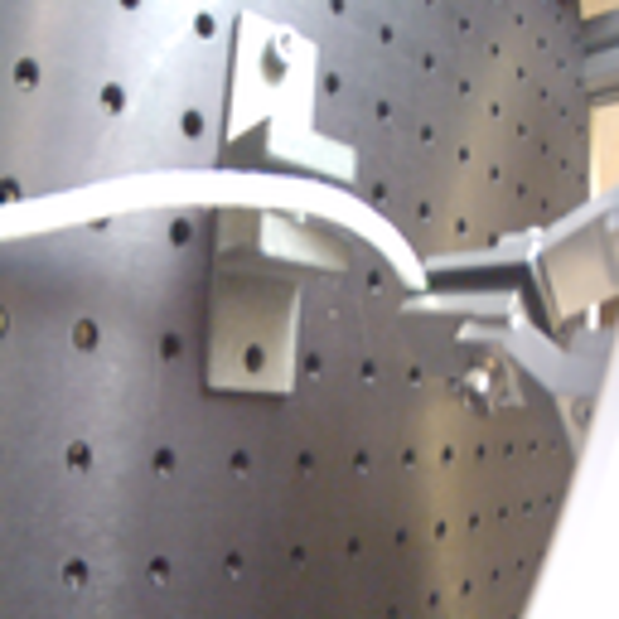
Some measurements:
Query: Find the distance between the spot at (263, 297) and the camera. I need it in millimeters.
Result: ~151 millimeters
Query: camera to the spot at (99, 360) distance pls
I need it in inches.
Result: ~5.0 inches
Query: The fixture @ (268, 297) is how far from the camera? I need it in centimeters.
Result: ~15.2 centimeters
